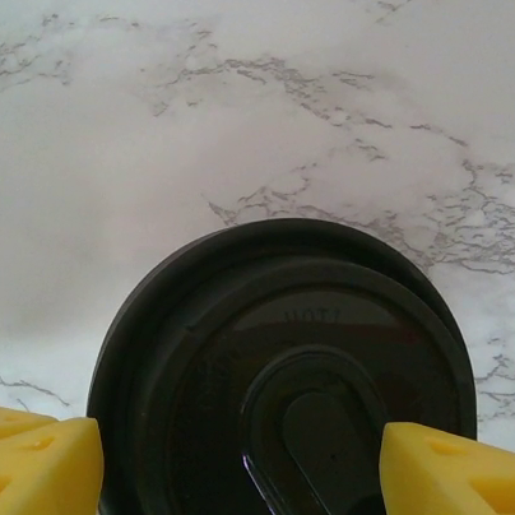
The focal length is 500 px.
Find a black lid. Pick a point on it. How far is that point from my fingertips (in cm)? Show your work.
Where the fingertips would meet: pixel (241, 445), depth: about 9.3 cm
Black lid: pixel (259, 361), depth: about 9.5 cm
Ahead = object depth - fingertip depth = 9.5 - 9.3 = 0.2 cm
Right of the fingertips: about 0.3 cm
Down from the fingertips: about -1.5 cm
Straight-line distance = sqrt(ahead^2 + right^2 + down^2) = sqrt(0.2^2 + 0.3^2 + (-1.5)^2) = 1.5 cm
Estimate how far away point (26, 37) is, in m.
0.228
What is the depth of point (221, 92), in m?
0.198
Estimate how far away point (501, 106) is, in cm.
16.8
